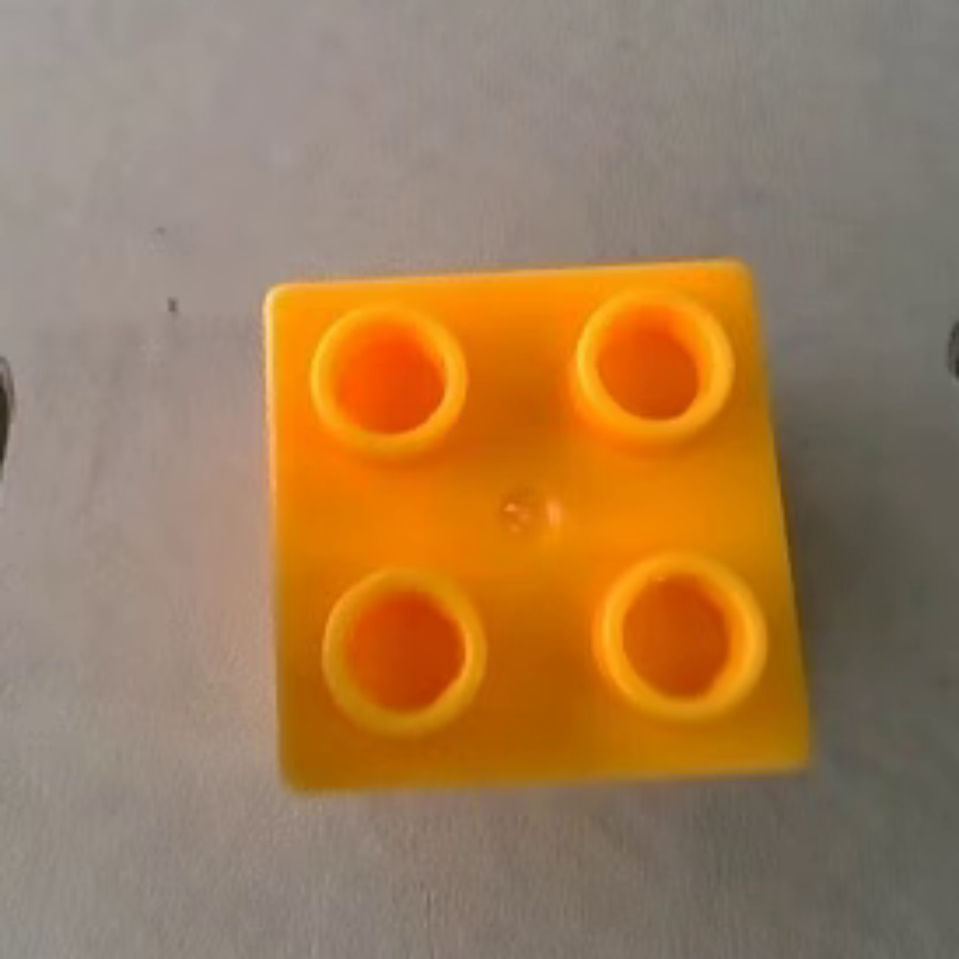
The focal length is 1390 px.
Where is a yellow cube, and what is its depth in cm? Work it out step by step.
Position in the image: (519, 460)
Opposite edges: (275, 537), (782, 515)
Size in pixels = √((782 − 275)² + (537 − 515)²) = 507 px
True size ≈ 3.4 cm
Distance = focal length × true size / size in pixels = 1390 × 3.4 / 507 = 9.3 cm
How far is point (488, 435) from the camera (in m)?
0.095
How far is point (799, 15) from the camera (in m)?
0.133
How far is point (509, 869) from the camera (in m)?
0.111
